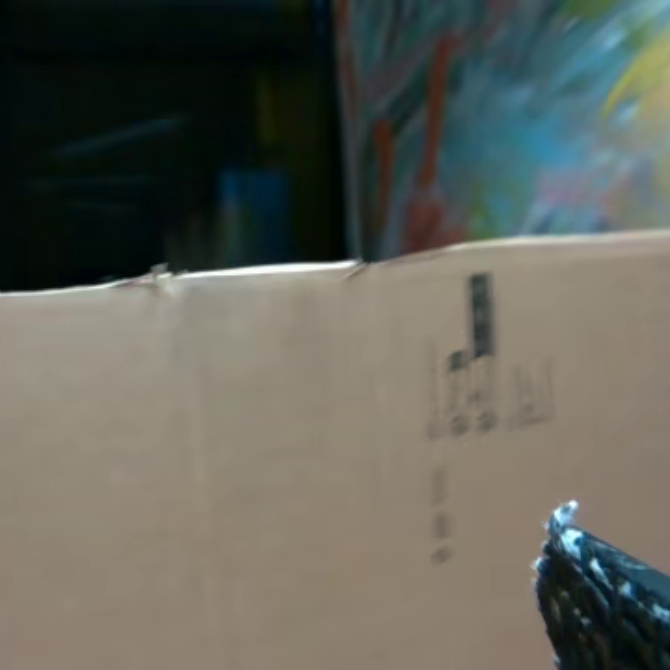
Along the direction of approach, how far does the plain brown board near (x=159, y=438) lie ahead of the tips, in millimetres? 279 mm
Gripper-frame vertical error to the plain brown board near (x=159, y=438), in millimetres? 179 mm down
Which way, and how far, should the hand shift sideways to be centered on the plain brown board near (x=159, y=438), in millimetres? 66 mm left
